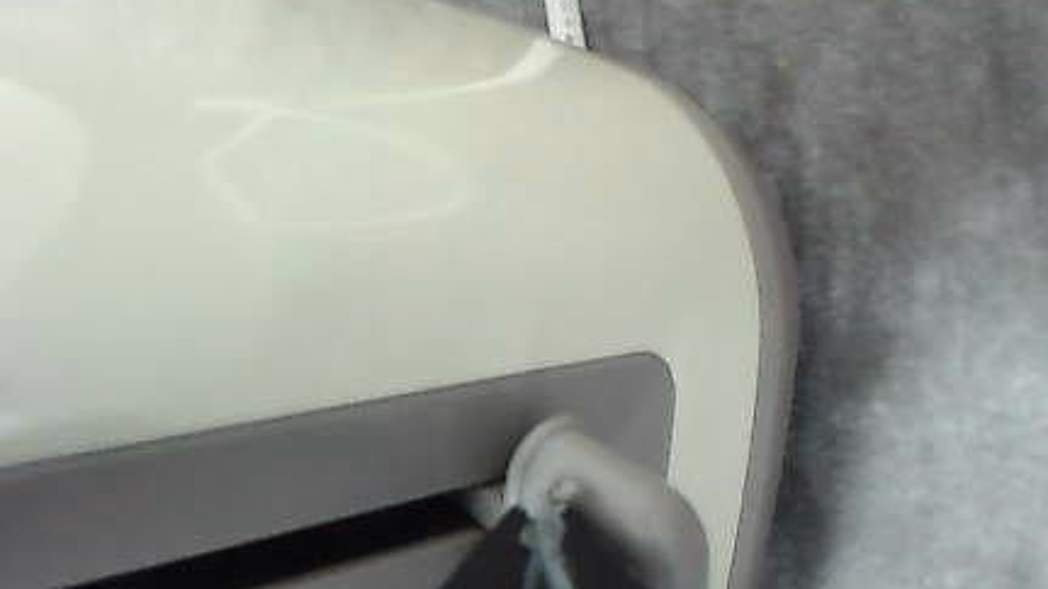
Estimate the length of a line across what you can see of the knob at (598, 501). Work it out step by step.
True size ≈ 3.0 cm
Opposite edges: (515, 447), (709, 574)
Apparent size = √((709 - 515)² + (574 - 447)²) = 232 px
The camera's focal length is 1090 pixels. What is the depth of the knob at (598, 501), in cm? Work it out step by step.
Distance from the camera = focal length · true size / apparent size = 1090 · 3.0 / 232 = 14.1 cm
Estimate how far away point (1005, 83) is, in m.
0.160
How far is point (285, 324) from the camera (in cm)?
12.7
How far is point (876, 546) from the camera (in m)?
0.187
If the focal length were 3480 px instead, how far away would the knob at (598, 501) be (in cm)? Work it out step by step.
Distance from the camera = focal length · true size / apparent size = 3480 · 3.0 / 232 = 45.0 cm
